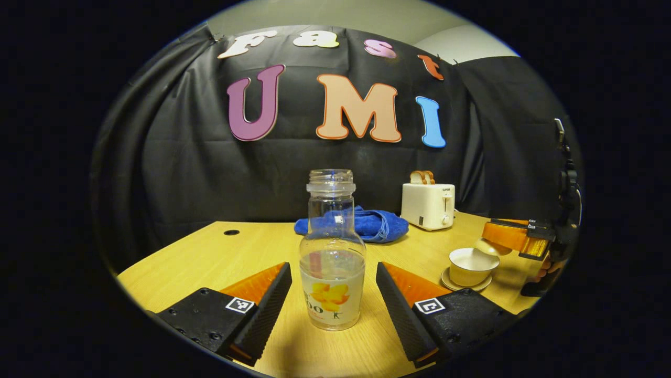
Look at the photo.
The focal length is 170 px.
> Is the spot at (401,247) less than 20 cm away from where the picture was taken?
No
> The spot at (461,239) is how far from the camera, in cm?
34.2 cm
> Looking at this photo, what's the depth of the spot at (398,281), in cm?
10.6 cm
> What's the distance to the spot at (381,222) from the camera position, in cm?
40.4 cm
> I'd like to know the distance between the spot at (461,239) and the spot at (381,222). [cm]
24.2 cm
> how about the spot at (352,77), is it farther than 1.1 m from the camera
No
